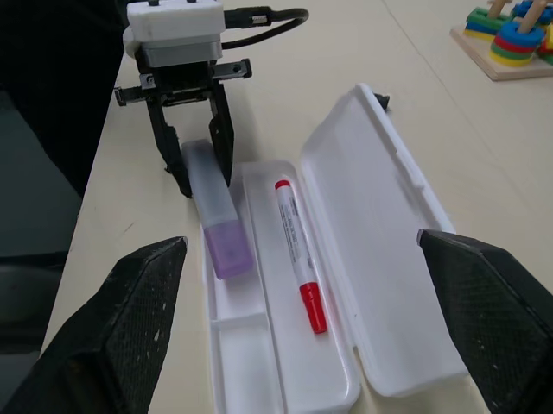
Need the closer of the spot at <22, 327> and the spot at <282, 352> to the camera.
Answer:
The spot at <282, 352>
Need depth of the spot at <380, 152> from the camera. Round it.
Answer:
0.22 meters
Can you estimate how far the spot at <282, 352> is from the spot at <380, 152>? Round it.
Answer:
0.14 meters
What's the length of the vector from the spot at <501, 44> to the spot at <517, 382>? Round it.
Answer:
0.49 meters
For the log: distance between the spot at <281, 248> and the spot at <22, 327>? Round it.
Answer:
0.31 meters
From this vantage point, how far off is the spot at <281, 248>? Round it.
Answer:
0.27 meters
